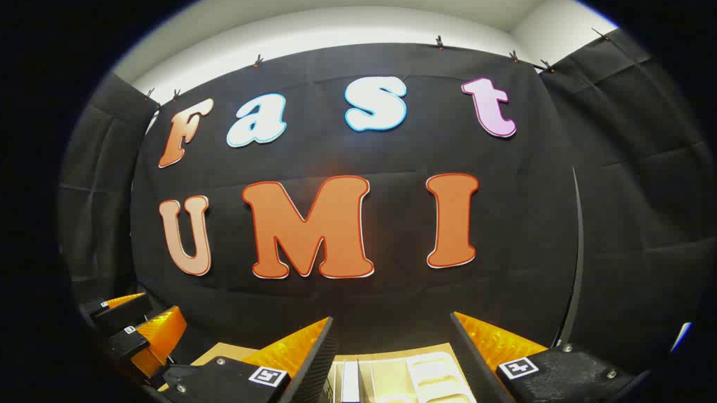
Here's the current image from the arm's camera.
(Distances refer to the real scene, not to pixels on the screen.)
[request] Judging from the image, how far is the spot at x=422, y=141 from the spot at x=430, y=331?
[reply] Just about 0.702 m.
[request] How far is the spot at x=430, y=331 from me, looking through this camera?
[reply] It's about 0.616 m away.
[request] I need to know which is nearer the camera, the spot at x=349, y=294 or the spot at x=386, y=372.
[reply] The spot at x=386, y=372, I think.
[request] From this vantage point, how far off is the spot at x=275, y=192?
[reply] Depth: 0.587 m.
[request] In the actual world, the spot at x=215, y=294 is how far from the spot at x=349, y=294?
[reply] It's about 0.478 m.
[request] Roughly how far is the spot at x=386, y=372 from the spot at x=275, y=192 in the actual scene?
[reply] I'd say 0.596 m.
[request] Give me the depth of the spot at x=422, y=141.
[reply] Somewhere near 0.596 m.
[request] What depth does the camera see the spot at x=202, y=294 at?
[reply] 0.597 m.
